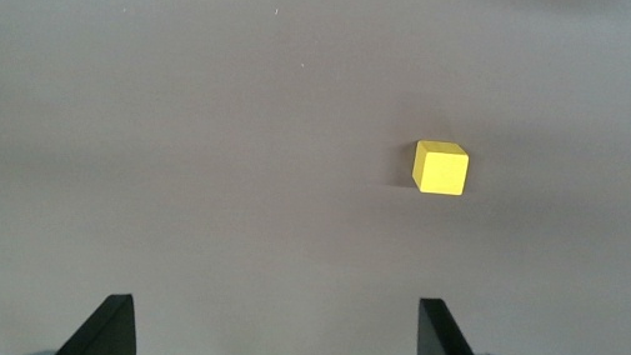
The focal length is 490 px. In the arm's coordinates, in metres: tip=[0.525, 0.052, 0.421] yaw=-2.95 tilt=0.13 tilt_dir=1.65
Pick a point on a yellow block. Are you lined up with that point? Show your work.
Yellow block: at (441, 163)
Spot straight below the gripper: (305, 97)
Gap right in the image ~ 0.154 m
Gap up in the image ~ -0.069 m
Image right, in the arm's axes = (cos(yaw), sin(yaw)) = (cos(-2.95), sin(-2.95)) = (-0.982, -0.190)
Image up, in the arm's axes = (-sin(yaw), cos(yaw)) = (0.190, -0.982)
Move = gap right * image right + gap up * image up = 0.154 * (-0.982, -0.190) + (-0.069) * (0.190, -0.982) = (-0.164, 0.038) m
New position = tip + move = (0.525, 0.052) + (-0.164, 0.038) = (0.361, 0.090) m
Distance to move = sqrt((-0.164)**2 + 0.038**2) = 0.168 m
Lined up (within 0.02 m)? 0.168 >= 0.02, so no
